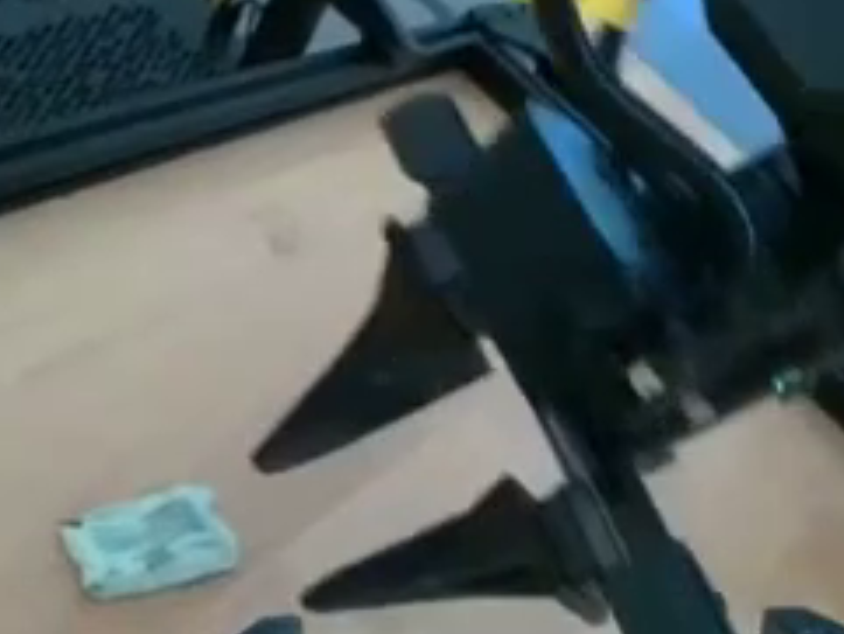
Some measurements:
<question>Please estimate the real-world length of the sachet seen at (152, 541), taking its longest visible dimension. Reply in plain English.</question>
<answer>Looks like 52 mm.</answer>
